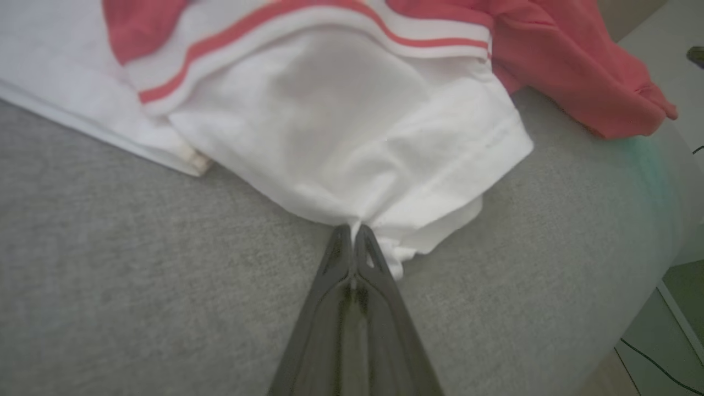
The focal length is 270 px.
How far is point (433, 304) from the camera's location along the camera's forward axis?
0.104 meters

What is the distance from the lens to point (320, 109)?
91 millimetres

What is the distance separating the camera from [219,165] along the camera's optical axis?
88mm

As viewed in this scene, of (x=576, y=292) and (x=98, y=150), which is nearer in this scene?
(x=98, y=150)

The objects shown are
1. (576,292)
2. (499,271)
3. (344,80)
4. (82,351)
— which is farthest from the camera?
(576,292)

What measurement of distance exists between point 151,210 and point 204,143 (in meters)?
0.025

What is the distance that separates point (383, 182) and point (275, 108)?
0.044 m

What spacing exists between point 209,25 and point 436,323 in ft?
0.411

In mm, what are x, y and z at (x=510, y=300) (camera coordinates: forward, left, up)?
(122, -73, -41)

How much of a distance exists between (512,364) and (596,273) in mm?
94

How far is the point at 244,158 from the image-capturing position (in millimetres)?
80

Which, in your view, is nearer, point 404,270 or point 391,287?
point 391,287

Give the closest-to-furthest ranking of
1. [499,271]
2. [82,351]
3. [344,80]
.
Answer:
1. [82,351]
2. [344,80]
3. [499,271]

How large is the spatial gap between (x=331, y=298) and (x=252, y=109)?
0.059 meters

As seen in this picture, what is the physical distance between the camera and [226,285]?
7.9 cm

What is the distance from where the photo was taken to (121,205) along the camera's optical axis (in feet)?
0.245

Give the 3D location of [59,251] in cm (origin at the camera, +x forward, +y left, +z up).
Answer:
(6.6, 7.6, -1.1)

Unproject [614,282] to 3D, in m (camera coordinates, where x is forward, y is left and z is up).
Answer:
(0.165, -0.169, -0.047)

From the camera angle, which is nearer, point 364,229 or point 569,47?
point 364,229

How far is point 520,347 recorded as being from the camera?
11.8 cm

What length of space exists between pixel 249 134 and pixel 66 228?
2.15 inches

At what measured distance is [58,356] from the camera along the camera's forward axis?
60 mm

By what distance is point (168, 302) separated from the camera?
0.237 ft
